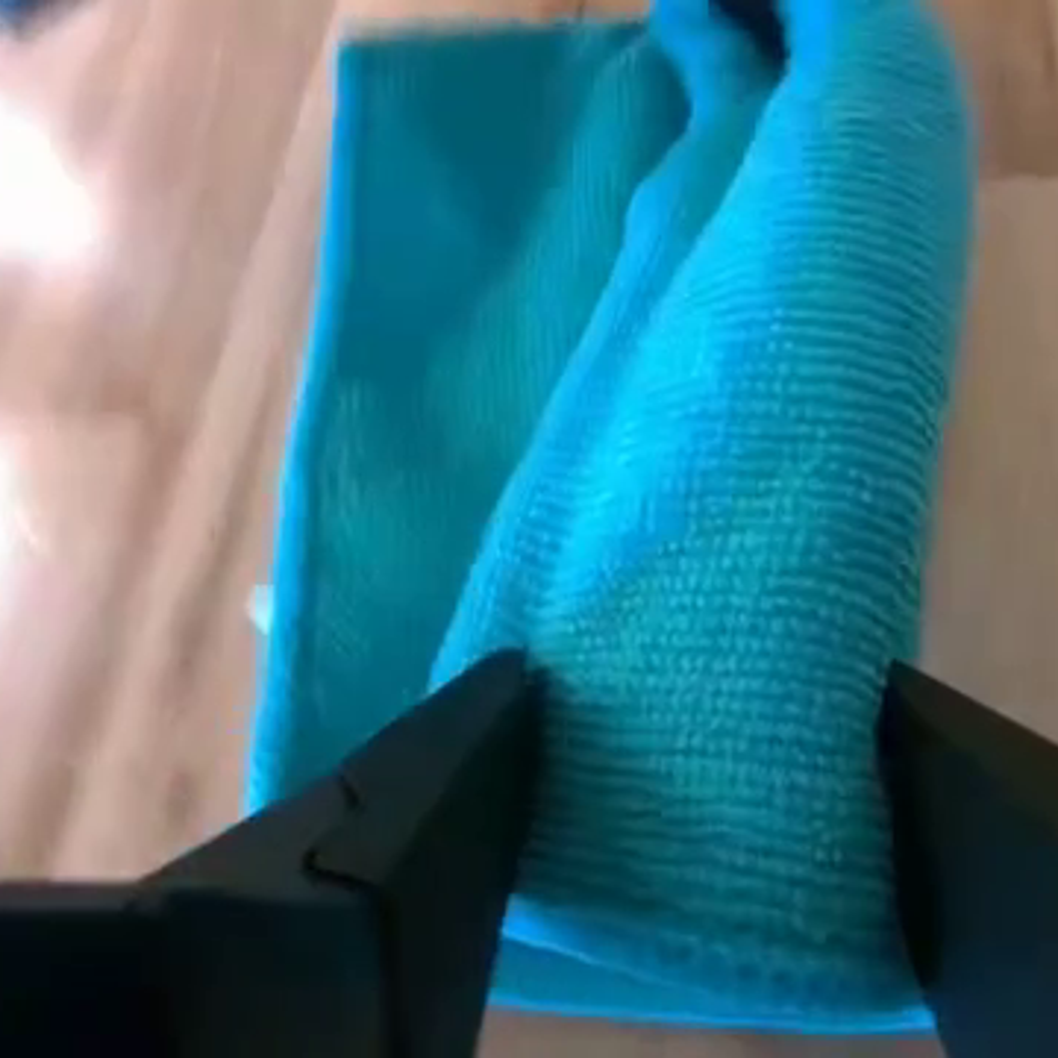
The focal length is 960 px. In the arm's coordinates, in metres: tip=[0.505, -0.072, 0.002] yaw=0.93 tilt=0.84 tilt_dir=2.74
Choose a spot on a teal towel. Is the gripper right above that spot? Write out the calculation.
Teal towel: at (733, 501)
Where the gripper would land: (709, 704)
Gap right in the image ≈ 0.006 m
Gap up in the image ≈ 0.019 m
Image right, in the arm's axes = (cos(yaw), sin(yaw)) = (cos(0.93), sin(0.93)) = (0.598, 0.802)
Image up, in the arm's axes = (-sin(yaw), cos(yaw)) = (-0.802, 0.598)
Move = gap right × image right + gap up × image up = 0.006 × (0.598, 0.802) + 0.019 × (-0.802, 0.598) = (-0.012, 0.016) m
New position = tip + move = (0.505, -0.072) + (-0.012, 0.016) = (0.493, -0.056) m
Length of the move = √((-0.012)² + 0.016²) = 0.02000 m
Lined up (within 0.02 m)? 0.02000 ≥ 0.02, so no
